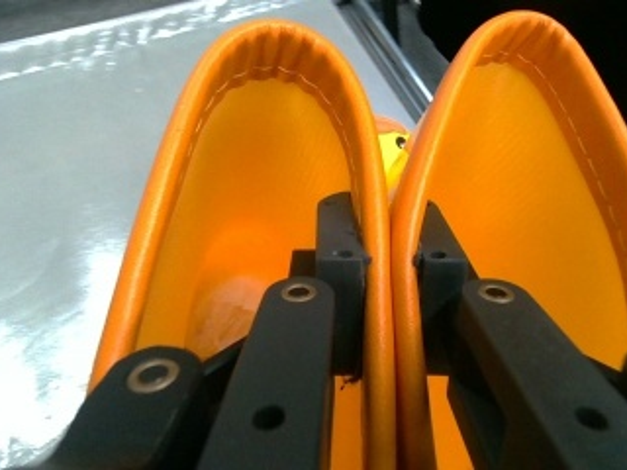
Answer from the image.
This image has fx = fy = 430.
Prompt: Given the point at column 112, row 198 and the point at column 24, row 431, return the one closer to the camera.
Response: the point at column 24, row 431

Prompt: I need to know: is the point at column 494, row 357 nearer the camera than the point at column 383, row 267 is?
Response: yep

Prompt: If I'm looking through this camera, how far away is the point at column 302, row 329? [cm]
Response: 6.8 cm

Prompt: Find the depth of the point at column 63, row 392. [cm]
Response: 39.6 cm

Prompt: How much distance separates the camera from the point at column 347, row 269? [cm]
Response: 8.5 cm

